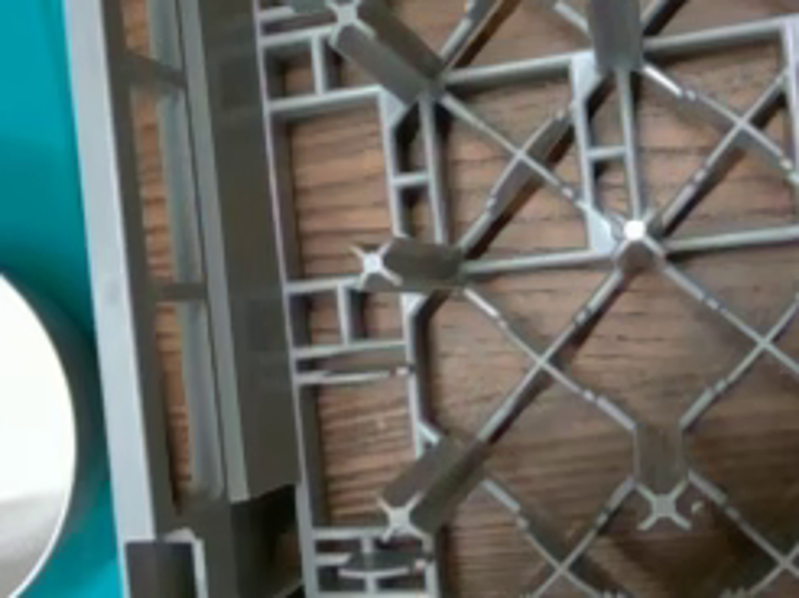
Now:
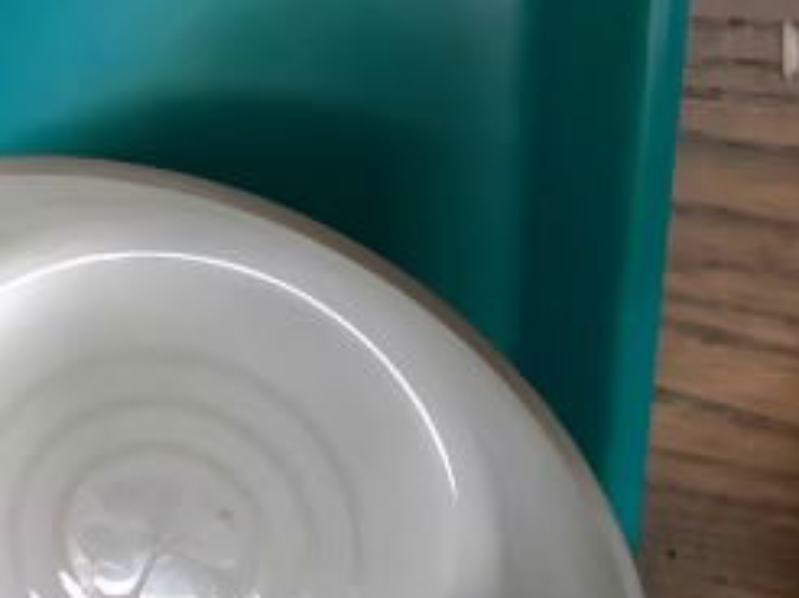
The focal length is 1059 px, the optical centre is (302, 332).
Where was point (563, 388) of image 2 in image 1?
hidden
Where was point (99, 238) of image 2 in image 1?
out of view
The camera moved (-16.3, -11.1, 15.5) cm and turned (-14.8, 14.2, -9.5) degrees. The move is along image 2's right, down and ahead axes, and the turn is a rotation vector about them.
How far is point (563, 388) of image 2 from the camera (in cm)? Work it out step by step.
In image 1: hidden, so can't triangulate
Depth by eye: about 13.8 cm
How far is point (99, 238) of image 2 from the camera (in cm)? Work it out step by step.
In image 1: out of view, so can't triangulate
Depth by eye: about 13.4 cm
